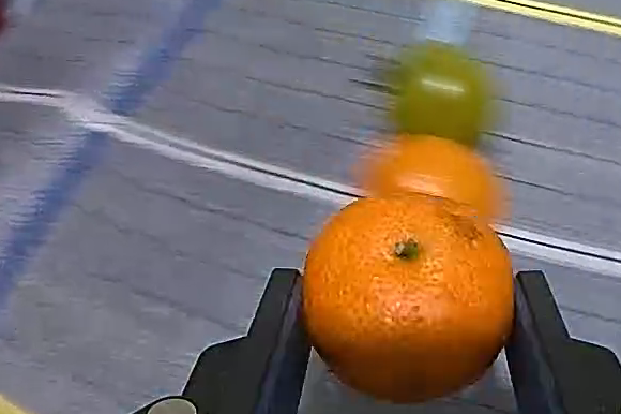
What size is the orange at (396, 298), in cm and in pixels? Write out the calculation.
Real size: about 3.5 cm
Endpoints: (302, 298), (513, 298)
Apparent size = 513 - 302 = 211 px
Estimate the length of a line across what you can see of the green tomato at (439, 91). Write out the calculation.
Real size: about 3.3 cm
Endpoints: (385, 81), (493, 101)
Apparent size = sqrt((493 - 385)^2 + (101 - 81)^2) = 110 px
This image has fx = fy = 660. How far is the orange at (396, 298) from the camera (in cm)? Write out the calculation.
Depth = focal length * real size / apparent size = 660 * 3.5 / 211 = 10.9 cm
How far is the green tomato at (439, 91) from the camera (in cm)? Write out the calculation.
Depth = focal length * real size / apparent size = 660 * 3.3 / 110 = 19.8 cm
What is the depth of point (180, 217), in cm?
20.1
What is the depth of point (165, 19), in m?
0.267
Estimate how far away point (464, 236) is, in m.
0.108
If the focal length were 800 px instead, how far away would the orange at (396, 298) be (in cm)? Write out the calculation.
Depth = focal length * real size / apparent size = 800 * 3.5 / 211 = 13.3 cm
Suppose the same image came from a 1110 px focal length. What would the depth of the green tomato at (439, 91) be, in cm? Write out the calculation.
Depth = focal length * real size / apparent size = 1110 * 3.3 / 110 = 33.3 cm
